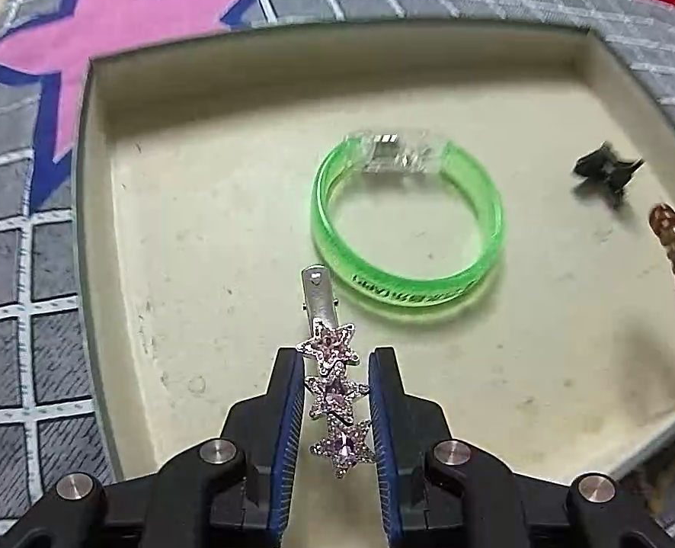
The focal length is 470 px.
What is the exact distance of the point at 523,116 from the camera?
0.741ft

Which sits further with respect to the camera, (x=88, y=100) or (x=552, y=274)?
(x=552, y=274)

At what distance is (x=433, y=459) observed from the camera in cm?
7.9

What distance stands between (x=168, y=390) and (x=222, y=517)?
3.17 inches

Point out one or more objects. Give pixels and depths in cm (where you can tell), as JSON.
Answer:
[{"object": "green bangle", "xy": [408, 220]}, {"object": "cream tray", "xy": [179, 208], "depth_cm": 17.3}, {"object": "silver star hair clip", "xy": [332, 383], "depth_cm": 12.8}]

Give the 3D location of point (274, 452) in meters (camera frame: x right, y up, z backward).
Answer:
(-0.012, -0.034, -0.084)

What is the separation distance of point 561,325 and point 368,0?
0.764 feet

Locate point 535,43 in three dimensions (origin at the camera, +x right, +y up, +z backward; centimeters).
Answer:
(11.6, 13.3, -23.2)

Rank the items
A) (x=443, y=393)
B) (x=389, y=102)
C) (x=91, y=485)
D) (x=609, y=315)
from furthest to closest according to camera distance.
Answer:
(x=389, y=102)
(x=609, y=315)
(x=443, y=393)
(x=91, y=485)

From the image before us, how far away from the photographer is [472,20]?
0.698 ft

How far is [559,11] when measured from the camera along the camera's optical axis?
1.027 ft

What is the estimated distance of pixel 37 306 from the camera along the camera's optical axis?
0.485 feet

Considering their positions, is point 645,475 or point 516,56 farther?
point 516,56

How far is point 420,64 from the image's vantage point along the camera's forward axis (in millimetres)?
220

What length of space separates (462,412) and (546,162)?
134mm

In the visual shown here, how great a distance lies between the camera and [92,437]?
0.430 feet

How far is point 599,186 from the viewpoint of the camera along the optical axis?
0.211 meters

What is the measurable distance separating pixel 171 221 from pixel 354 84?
0.360ft
